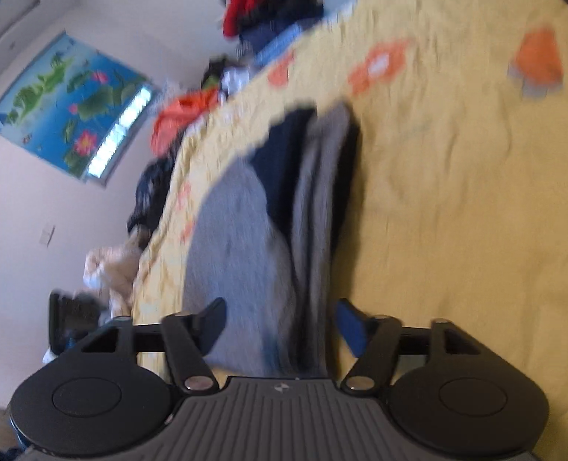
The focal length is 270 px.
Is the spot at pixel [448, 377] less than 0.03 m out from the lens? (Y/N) N
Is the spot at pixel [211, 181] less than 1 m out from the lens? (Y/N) Y
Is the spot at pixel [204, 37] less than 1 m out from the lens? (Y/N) N
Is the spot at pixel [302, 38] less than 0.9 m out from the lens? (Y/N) Y
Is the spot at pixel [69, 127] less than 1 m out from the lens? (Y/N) N
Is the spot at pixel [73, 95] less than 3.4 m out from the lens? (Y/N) Y
